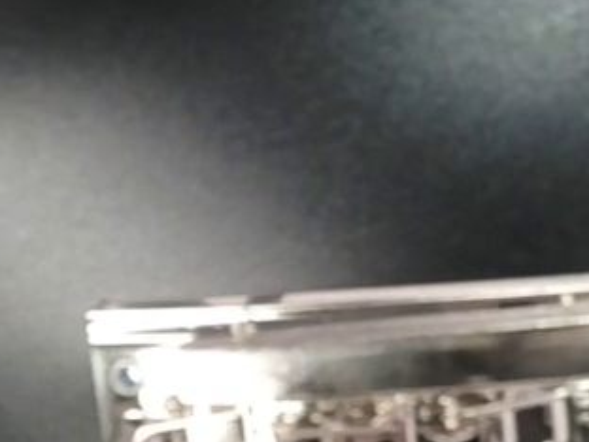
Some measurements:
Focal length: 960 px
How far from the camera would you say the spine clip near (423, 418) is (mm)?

Its depth is about 134 millimetres.

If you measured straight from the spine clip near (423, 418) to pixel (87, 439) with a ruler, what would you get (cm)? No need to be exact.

Roughly 6 centimetres in a straight line.

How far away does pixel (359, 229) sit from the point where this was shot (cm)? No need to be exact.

Roughly 15 centimetres from the viewpoint.

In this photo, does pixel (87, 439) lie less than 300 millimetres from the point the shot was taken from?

Yes.

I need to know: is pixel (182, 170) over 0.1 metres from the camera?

Yes.

